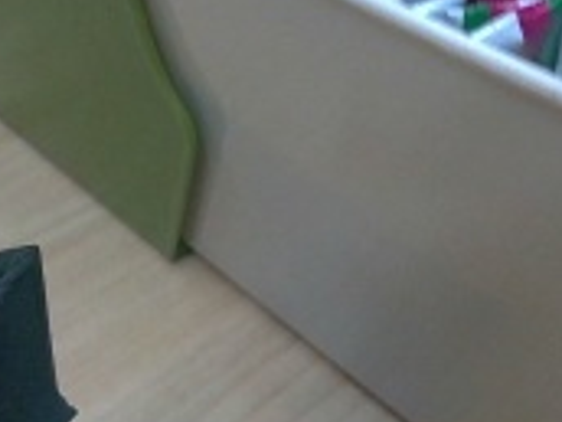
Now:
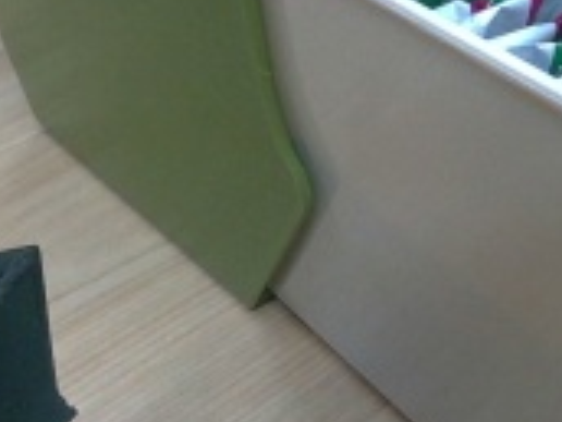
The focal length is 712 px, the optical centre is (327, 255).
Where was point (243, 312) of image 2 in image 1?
[165, 265]
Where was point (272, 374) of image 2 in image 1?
[190, 319]
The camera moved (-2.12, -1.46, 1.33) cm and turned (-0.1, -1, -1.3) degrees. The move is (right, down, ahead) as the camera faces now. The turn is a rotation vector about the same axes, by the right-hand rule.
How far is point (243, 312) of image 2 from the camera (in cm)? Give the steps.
Same point in image 1: (165, 265)
Lens distortion: small
Corrected for the turn = (165, 265) rotated by (0.1, 1, 1.3) degrees = (178, 260)
Parallax in x = 178 - 243 = -65 px
Pixels from centre = 178 - 327 = -149 px
Depth = (focal length × move right - pixels from centre × move ahead) / parallax = (712 × (-2.12) - (-149) × 1.33) / (-65) = (-1509.44 - (-198.17)) / (-65) = -1311.27 / (-65) = 20.2 cm
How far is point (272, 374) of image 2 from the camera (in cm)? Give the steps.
Same point in image 1: (190, 319)
Lens distortion: small
Corrected for the turn = (190, 319) rotated by (0.1, 1, 1.3) degrees = (201, 315)
Parallax in x = 201 - 272 = -71 px
Pixels from centre = 201 - 327 = -126 px
Depth = (focal length × move right - pixels from centre × move ahead) / parallax = (712 × (-2.12) - (-126) × 1.33) / (-71) = (-1509.44 - (-167.58)) / (-71) = -1341.86 / (-71) = 18.9 cm
